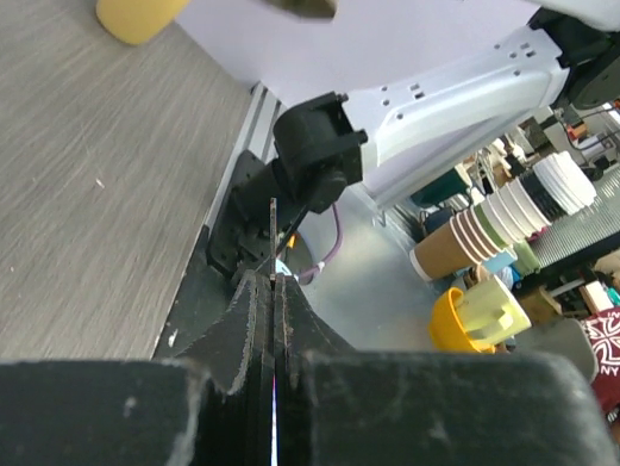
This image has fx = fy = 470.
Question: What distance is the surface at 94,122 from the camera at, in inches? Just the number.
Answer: 16

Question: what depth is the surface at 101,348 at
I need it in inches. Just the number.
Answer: 12

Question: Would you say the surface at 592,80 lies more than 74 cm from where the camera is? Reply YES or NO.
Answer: NO

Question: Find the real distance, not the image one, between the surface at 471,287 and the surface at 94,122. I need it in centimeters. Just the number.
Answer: 55

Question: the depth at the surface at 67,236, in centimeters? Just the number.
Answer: 32

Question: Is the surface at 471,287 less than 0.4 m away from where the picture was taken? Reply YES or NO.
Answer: NO

